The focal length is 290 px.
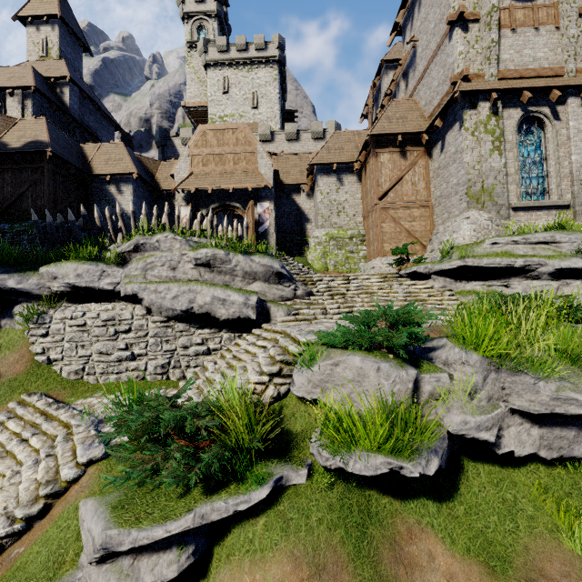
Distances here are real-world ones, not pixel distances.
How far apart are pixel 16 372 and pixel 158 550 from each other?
29.6ft

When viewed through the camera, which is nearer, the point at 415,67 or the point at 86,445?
the point at 86,445

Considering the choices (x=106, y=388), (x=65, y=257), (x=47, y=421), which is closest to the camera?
(x=47, y=421)

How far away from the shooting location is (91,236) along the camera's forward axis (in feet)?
41.5

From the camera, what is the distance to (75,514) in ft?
15.1

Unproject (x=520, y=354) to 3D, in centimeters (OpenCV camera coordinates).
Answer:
(354, 97, 448)

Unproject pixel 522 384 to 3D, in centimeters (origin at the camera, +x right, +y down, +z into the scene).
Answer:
(365, 147, 459)

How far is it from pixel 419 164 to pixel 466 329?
1355 cm

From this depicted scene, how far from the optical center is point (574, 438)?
4680 millimetres

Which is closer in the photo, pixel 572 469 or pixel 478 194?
pixel 572 469

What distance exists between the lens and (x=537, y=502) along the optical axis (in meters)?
4.59

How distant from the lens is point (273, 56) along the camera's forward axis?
39.3m

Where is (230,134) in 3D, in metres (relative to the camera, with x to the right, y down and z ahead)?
(-3.97, -10.29, 19.09)

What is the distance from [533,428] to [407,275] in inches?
340

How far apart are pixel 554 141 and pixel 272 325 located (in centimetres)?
1458

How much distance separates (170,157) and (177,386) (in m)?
32.2

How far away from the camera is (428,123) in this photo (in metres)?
15.8

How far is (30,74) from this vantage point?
20.0 metres

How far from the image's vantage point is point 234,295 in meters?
10.2

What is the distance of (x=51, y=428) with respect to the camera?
7.11 meters

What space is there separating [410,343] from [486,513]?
2809 mm

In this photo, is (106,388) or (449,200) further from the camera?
(449,200)

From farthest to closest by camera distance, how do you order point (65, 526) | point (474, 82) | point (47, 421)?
point (474, 82), point (47, 421), point (65, 526)
